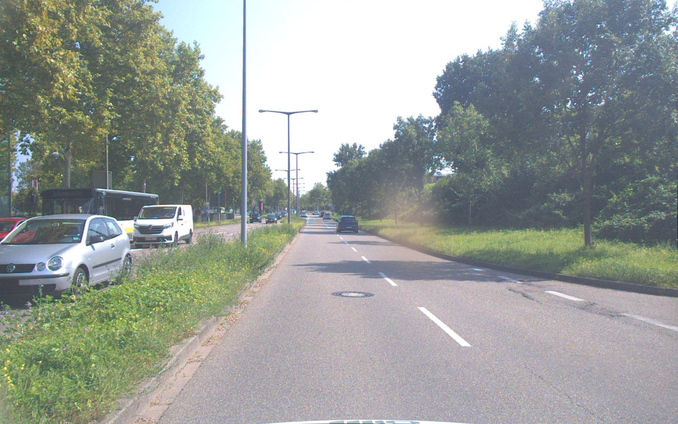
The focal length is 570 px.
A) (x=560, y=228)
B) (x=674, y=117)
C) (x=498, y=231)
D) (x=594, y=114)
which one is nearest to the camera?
(x=674, y=117)

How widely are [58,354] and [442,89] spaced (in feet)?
162

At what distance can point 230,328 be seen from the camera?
7.58 m

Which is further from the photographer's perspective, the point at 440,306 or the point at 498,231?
the point at 498,231

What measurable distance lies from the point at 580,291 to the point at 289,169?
40.2 meters

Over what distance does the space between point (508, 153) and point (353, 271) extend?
8.36m

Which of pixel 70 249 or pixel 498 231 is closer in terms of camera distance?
pixel 70 249

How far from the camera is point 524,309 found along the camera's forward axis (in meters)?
9.58

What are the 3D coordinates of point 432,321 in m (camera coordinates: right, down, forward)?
(1.27, 1.55, 8.24)

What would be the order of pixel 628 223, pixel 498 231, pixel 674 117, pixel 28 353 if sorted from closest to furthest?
pixel 28 353, pixel 674 117, pixel 628 223, pixel 498 231

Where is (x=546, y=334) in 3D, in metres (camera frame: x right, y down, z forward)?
(2.64, 1.58, 7.47)

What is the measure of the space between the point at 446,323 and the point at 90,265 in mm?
6236

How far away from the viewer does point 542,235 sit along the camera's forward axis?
81.0 feet

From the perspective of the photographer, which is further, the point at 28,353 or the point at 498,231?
the point at 498,231

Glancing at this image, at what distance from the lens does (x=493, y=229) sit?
31.4m

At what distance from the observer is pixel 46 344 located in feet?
16.8

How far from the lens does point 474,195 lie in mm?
40955

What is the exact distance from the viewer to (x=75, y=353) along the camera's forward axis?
4687 millimetres

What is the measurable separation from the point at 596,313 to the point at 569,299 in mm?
1699

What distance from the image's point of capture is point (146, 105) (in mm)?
33366

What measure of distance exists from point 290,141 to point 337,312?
4277 cm

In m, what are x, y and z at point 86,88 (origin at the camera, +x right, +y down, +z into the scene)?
(-13.14, -5.86, 29.07)

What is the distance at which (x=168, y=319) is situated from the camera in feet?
22.4
